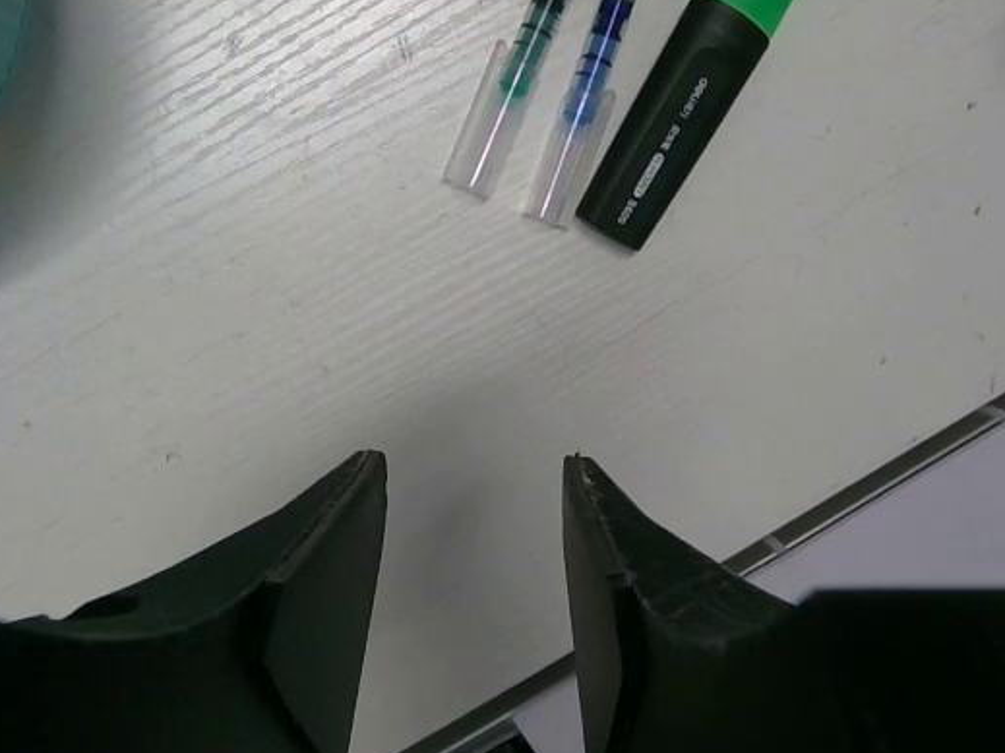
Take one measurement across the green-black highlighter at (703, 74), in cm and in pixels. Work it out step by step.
True size ≈ 2.5 cm
Opposite edges: (665, 52), (737, 94)
Apparent size = √((737 − 665)² + (94 − 52)²) = 83 px
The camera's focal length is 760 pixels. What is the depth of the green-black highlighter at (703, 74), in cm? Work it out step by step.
Distance from the camera = focal length × true size ÷ apparent size = 760 × 2.5 ÷ 83 = 22.9 cm
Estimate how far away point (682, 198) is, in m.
0.243
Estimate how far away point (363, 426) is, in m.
0.243
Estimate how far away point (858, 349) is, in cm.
26.4
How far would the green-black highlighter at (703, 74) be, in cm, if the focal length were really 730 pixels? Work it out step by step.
Distance from the camera = focal length × true size ÷ apparent size = 730 × 2.5 ÷ 83 = 22.0 cm
